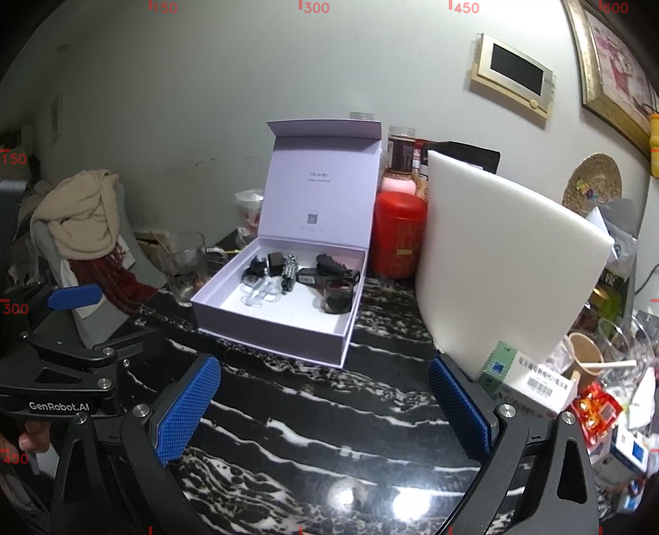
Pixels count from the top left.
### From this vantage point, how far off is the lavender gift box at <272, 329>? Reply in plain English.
Along the camera's viewing axis, the lavender gift box at <272, 329> is 307 mm out.

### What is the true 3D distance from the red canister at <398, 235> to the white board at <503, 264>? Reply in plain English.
Between the red canister at <398, 235> and the white board at <503, 264>, the distance is 229 mm.

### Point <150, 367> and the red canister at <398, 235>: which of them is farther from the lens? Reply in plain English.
Of point <150, 367> and the red canister at <398, 235>, the one with the larger depth is the red canister at <398, 235>.

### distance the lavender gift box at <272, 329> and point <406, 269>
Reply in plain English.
The direct distance between the lavender gift box at <272, 329> and point <406, 269> works out to 287 mm.

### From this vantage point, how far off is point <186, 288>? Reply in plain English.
The range from the camera to point <186, 288> is 373 mm.

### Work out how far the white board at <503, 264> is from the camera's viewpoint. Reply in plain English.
The white board at <503, 264> has a depth from the camera of 217 mm.

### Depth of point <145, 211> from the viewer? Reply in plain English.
Looking through the camera, point <145, 211> is about 891 mm away.

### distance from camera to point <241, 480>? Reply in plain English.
Point <241, 480> lies at roughly 184 mm from the camera.

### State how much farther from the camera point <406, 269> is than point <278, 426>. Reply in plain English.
The depth gap between point <278, 426> and the farther point <406, 269> is 227 mm.

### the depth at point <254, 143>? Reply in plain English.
Looking through the camera, point <254, 143> is about 637 mm away.

